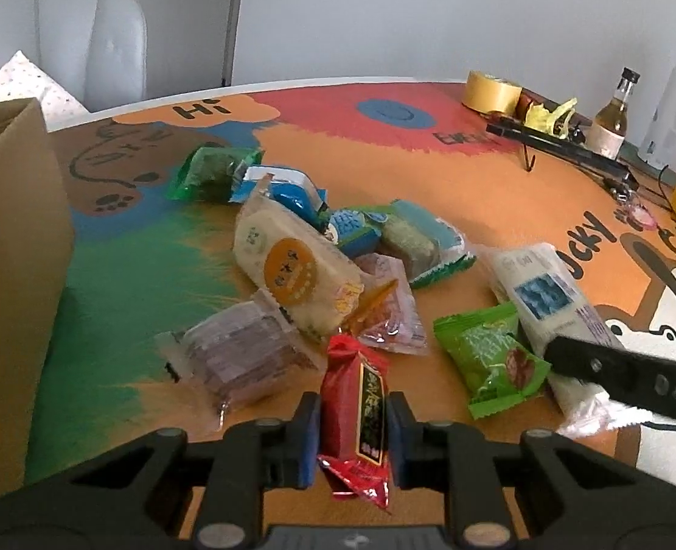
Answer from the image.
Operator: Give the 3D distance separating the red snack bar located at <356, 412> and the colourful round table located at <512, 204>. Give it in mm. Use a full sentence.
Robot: The distance separating the red snack bar located at <356, 412> and the colourful round table located at <512, 204> is roughly 296 mm.
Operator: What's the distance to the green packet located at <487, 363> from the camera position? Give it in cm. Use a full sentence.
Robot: Along the camera's viewing axis, the green packet located at <487, 363> is 19.4 cm out.
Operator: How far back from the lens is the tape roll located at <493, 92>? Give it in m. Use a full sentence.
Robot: The camera is separated from the tape roll located at <493, 92> by 0.563 m.
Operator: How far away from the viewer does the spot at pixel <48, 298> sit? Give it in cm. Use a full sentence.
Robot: The spot at pixel <48, 298> is at a depth of 15.8 cm.
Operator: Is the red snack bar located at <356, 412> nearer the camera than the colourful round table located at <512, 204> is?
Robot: yes
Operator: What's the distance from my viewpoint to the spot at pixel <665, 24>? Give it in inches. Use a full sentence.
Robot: The estimated depth of the spot at pixel <665, 24> from the camera is 24.1 in.
